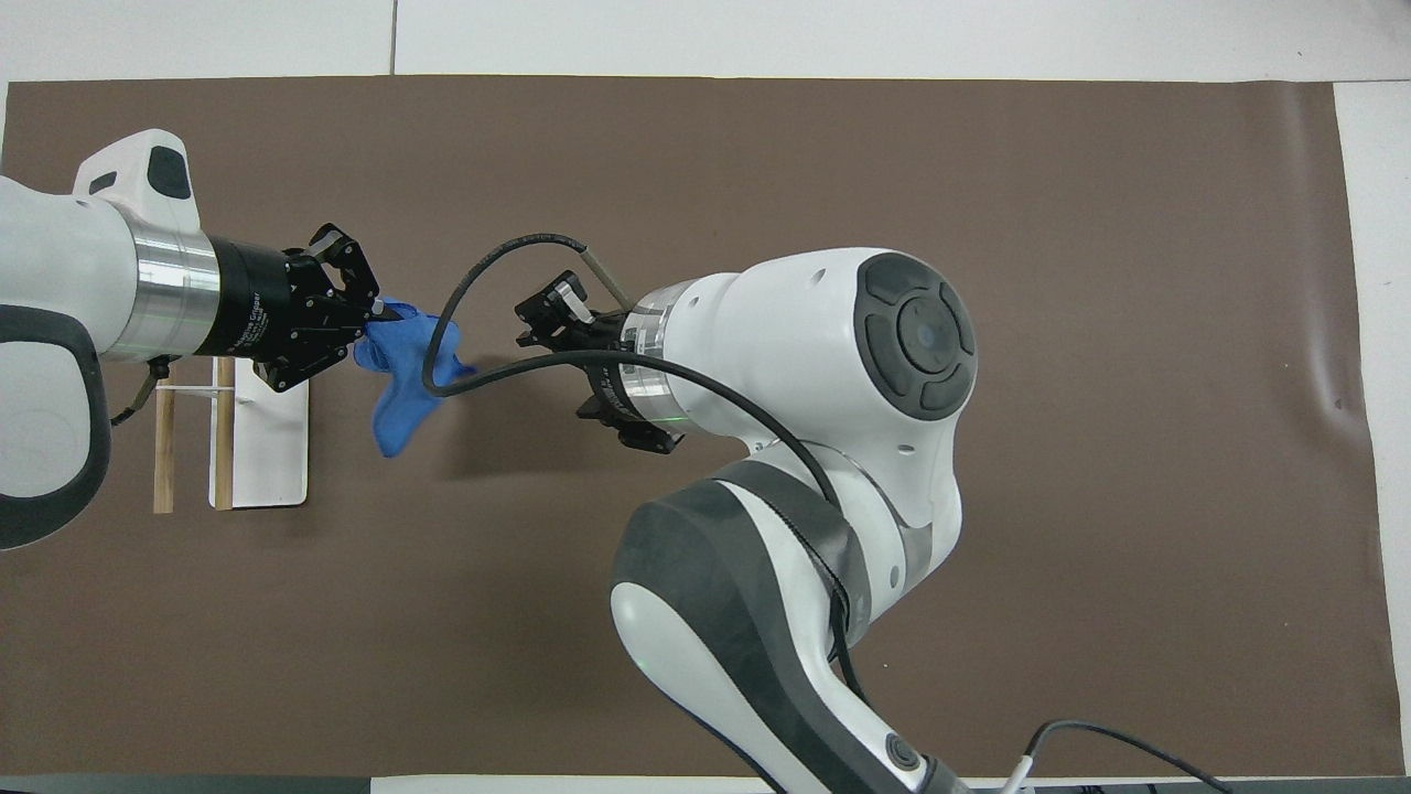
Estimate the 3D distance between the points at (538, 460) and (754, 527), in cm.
58.4
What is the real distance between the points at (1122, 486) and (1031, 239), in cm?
29.8
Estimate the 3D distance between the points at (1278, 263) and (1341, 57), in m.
0.268
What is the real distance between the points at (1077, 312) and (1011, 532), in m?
0.264
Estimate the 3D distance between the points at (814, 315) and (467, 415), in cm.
63.4
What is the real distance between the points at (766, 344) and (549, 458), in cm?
57.2
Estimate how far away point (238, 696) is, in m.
0.813
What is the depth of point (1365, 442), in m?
0.845
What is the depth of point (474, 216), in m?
0.882
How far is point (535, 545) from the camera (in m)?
0.841
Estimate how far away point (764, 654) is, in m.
0.283
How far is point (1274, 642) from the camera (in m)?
0.826
